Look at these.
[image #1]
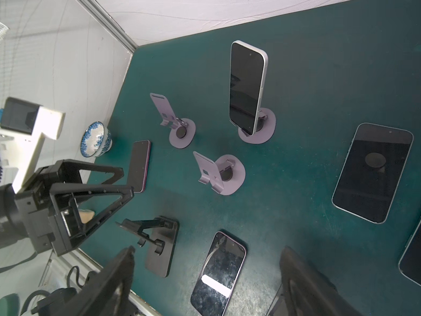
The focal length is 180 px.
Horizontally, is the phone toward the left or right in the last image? right
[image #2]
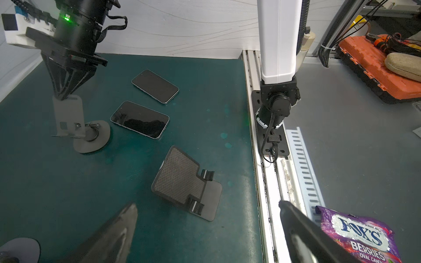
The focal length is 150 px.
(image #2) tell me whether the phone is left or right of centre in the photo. left
